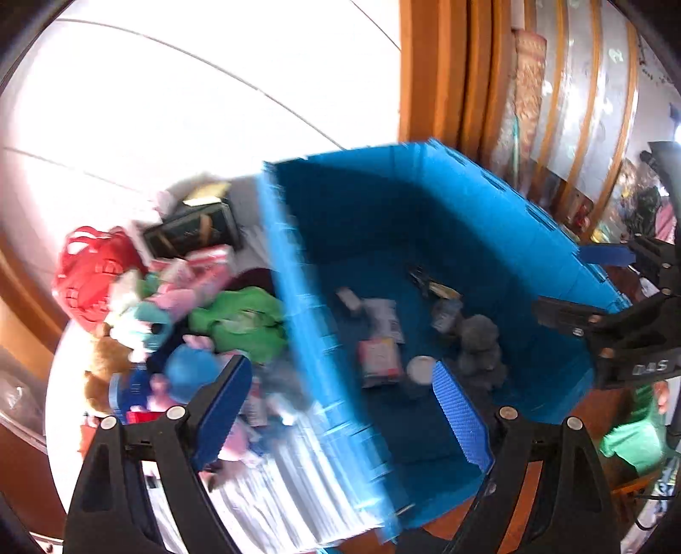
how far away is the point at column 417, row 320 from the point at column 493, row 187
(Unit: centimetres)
The distance is about 32.0 cm.
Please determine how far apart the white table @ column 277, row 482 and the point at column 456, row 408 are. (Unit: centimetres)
Straight line: 42.3 cm.
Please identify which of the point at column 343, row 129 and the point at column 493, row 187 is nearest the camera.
The point at column 493, row 187 is nearer the lens.
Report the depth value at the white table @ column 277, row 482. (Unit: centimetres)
Estimated at 35.5 cm.
